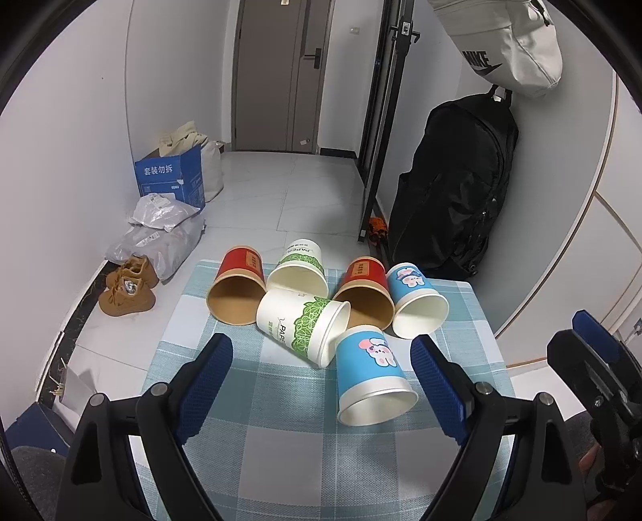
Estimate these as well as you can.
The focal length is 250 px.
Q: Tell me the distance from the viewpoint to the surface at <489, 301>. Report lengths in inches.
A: 16.8 inches or so.
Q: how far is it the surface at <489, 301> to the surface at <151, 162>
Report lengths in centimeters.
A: My estimate is 134.1 centimeters.
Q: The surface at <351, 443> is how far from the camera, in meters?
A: 0.186 meters.
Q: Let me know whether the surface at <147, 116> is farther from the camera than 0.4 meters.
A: yes
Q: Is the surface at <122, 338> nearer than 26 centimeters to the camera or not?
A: no
